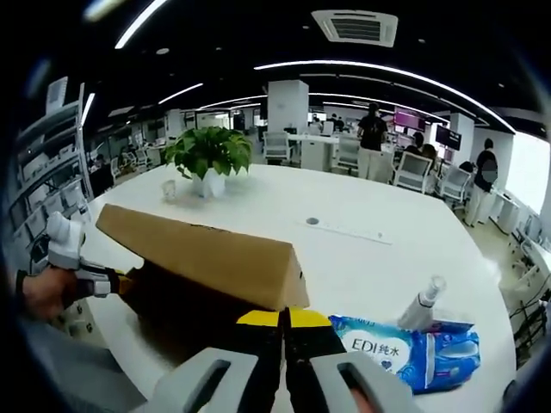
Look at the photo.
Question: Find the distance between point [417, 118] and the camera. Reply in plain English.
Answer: Roughly 211.2 centimeters from the viewpoint.

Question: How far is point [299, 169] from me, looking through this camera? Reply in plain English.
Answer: I'd estimate 108.7 centimeters.

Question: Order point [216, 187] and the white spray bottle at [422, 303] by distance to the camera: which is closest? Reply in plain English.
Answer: I'd say the white spray bottle at [422, 303].

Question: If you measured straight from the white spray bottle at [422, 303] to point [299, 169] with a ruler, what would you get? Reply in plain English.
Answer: Around 100.2 centimeters, point to point.

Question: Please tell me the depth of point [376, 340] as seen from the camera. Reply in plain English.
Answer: Maybe 19.6 centimeters.

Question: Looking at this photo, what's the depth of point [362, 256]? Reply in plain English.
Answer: Around 41.4 centimeters.

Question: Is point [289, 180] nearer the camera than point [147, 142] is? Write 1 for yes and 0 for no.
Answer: 1

